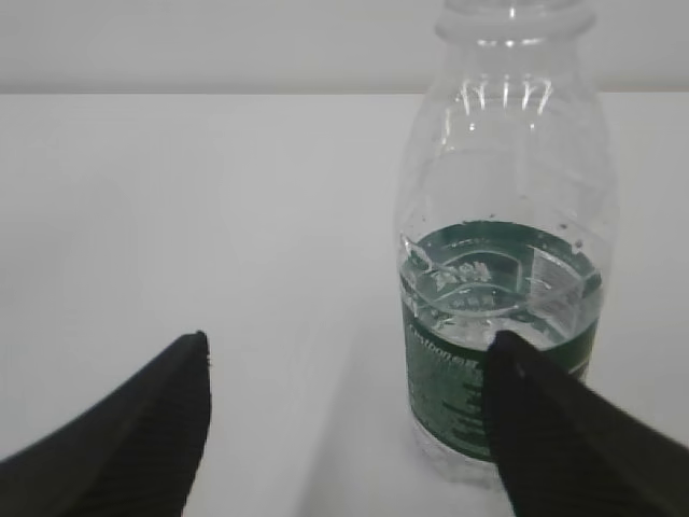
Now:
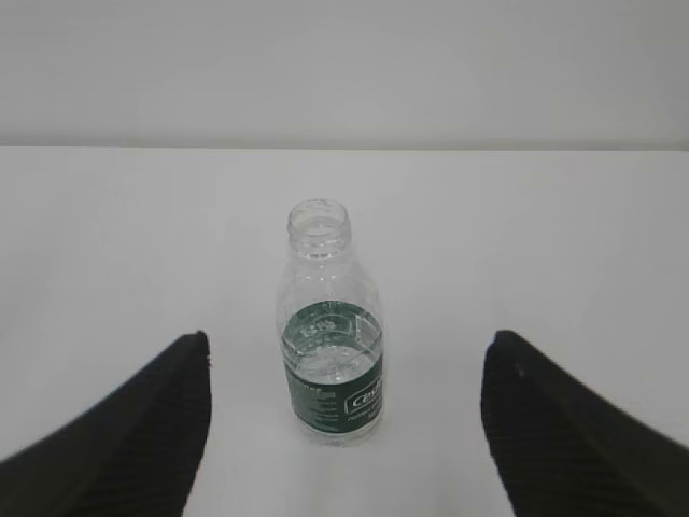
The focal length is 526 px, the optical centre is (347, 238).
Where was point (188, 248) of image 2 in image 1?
[278, 193]
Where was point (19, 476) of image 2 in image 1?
on the gripper
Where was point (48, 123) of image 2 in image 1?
[146, 68]
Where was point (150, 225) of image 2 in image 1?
[236, 169]
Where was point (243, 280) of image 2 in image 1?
[344, 232]
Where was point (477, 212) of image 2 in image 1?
out of view
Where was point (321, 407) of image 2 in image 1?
[469, 403]
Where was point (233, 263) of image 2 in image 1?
[332, 212]
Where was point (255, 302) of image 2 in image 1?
[358, 259]
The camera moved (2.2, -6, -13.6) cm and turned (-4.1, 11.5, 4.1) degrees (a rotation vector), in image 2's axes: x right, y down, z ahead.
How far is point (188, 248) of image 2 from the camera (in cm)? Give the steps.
In image 1: (278, 193)
Lens distortion: small
Without the rotation = (278, 193) rotated by (4.1, -11.5, -4.1) degrees = (160, 161)
Shift in y = 161 - 248 = -87 px
Pixels from centre = 161 - 238 = -77 px
Depth = (focal length × move down - pixels from centre × move ahead) / shift = (526 × (-6) - (-77) × (-13.6)) / (-87) = (-3156 - 1047.2) / (-87) = -4203.2 / (-87) = 48.3 cm
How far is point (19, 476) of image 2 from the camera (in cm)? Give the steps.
In image 1: it moves with the camera, so can't triangulate
Depth by eye ≈ 6.7 cm
